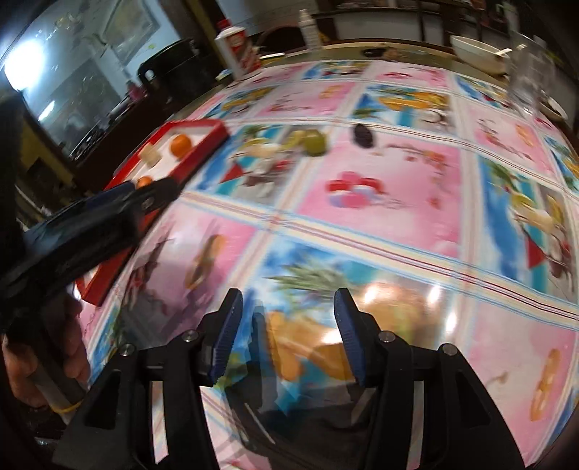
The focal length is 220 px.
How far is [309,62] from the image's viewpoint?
40.4 cm

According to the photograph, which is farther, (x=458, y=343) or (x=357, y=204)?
(x=357, y=204)

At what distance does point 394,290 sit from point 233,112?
363 mm

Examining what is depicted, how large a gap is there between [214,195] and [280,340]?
15.9 centimetres

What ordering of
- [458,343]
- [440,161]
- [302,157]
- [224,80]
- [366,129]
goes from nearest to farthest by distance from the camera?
[458,343], [440,161], [366,129], [302,157], [224,80]

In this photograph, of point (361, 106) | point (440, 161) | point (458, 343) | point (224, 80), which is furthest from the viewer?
point (224, 80)

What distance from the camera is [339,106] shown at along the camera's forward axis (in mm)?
246

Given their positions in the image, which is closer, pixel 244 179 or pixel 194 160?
pixel 244 179

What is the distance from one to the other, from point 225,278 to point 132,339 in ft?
0.40

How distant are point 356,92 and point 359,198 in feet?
0.68

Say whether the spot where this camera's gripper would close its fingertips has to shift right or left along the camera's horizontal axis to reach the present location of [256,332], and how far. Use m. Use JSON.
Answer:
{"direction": "left", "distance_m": 0.021}

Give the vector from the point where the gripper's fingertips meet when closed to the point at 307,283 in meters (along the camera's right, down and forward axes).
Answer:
(0.012, -0.006, 0.013)

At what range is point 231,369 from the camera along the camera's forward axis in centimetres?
12.5

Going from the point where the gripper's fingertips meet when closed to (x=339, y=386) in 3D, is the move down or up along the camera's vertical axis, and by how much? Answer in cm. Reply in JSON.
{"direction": "down", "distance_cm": 4.8}

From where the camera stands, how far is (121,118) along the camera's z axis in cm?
92.1

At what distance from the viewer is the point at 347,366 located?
10.8 centimetres

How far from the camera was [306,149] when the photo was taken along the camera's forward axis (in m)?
0.20

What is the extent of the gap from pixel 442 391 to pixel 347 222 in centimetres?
12.8

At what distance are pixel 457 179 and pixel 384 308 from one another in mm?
129

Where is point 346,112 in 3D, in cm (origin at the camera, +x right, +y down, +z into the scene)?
(7.2, -15.2, 23.3)

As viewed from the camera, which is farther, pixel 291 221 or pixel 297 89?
pixel 297 89

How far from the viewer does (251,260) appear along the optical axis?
0.543 ft

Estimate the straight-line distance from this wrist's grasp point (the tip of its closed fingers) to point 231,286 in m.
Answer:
0.05

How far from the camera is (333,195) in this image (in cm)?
17.3

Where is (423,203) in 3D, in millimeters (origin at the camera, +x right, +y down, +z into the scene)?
(103, -26, 144)

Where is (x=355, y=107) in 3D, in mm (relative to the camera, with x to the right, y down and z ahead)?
(86, -165, 236)

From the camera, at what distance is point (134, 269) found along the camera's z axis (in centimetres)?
20.7
